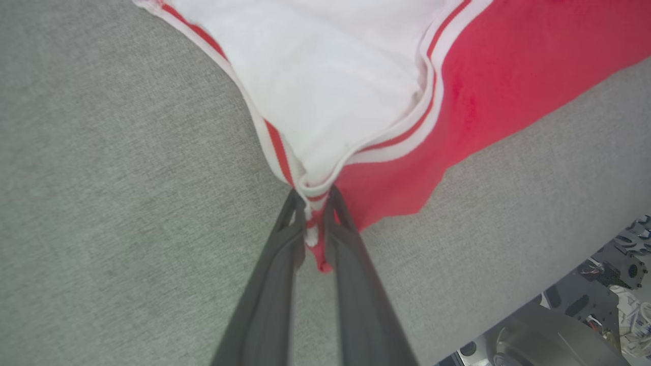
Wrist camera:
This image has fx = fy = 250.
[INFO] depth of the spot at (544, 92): 15 cm.
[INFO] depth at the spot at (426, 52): 13 cm.
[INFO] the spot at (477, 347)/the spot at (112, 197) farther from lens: The spot at (477, 347).
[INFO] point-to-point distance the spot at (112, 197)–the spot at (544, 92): 25 cm.
